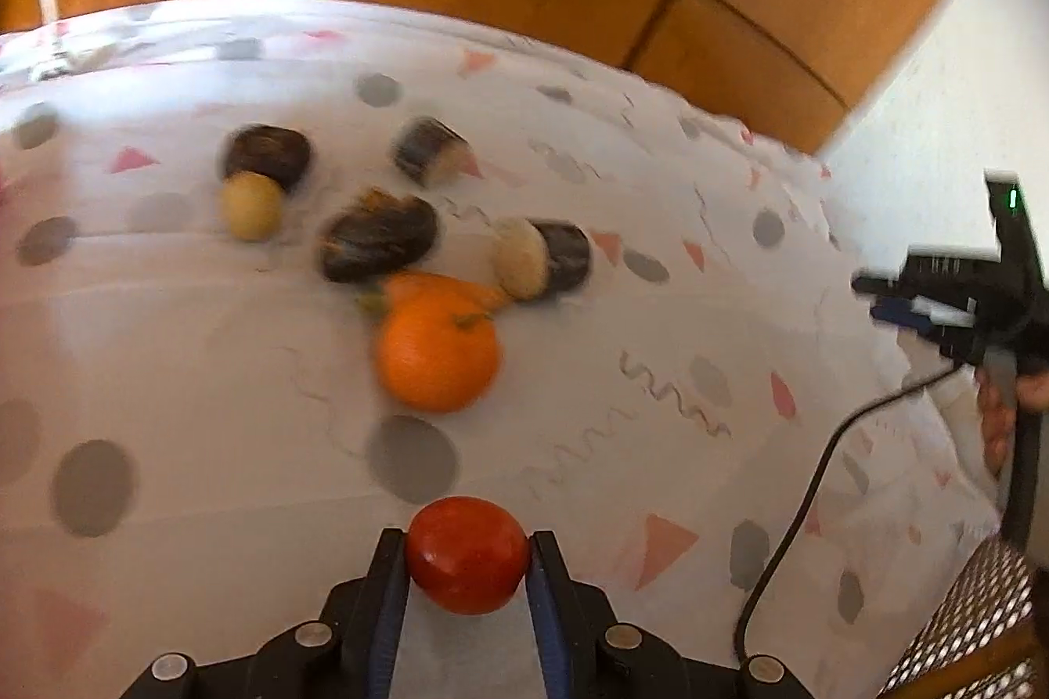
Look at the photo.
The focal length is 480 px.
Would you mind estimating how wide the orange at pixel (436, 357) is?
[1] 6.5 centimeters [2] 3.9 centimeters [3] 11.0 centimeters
[2]
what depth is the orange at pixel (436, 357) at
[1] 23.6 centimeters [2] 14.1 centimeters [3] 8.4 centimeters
[2]
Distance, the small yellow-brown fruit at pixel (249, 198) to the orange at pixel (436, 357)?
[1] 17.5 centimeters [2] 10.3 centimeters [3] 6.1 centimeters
[2]
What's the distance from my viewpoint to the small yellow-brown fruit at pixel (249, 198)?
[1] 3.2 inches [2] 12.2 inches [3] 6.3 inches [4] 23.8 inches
[3]
